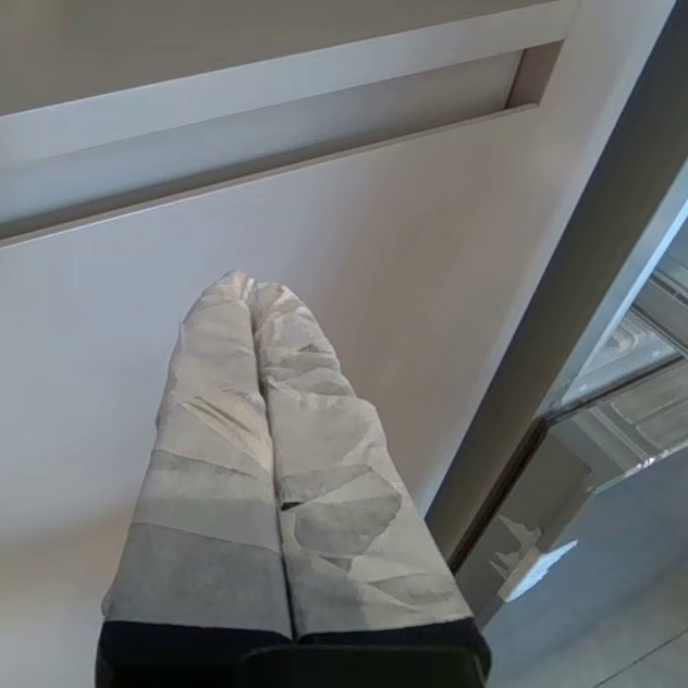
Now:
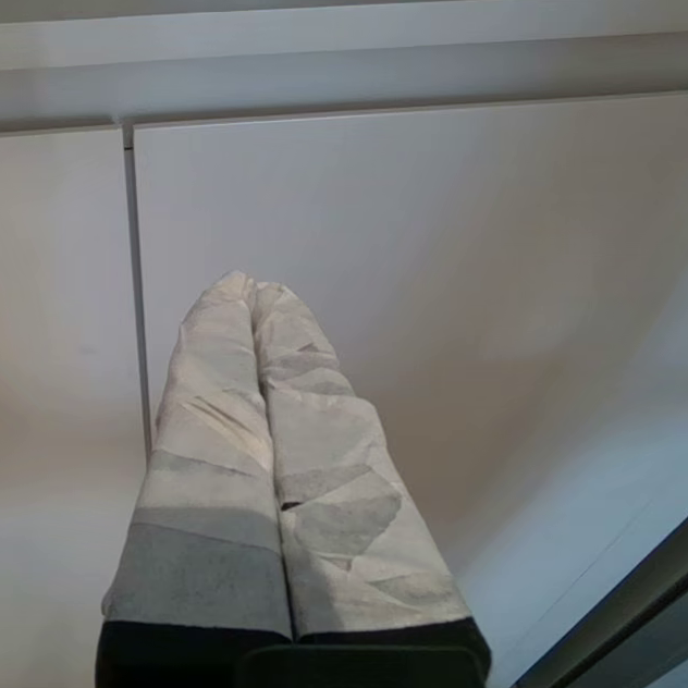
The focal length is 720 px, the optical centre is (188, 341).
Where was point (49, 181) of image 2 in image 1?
out of view
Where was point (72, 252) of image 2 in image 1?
out of view
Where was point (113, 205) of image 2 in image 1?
out of view
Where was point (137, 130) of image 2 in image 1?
out of view
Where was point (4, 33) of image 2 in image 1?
out of view
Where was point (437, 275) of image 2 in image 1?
out of view
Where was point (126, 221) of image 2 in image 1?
out of view
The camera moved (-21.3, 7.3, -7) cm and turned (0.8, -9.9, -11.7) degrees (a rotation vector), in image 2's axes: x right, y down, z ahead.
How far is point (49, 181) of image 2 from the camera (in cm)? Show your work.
Match in image 1: out of view, so can't triangulate
Depth by eye: about 32.0 cm
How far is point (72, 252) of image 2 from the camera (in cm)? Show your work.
Match in image 1: out of view, so can't triangulate
Depth by eye: about 35.0 cm
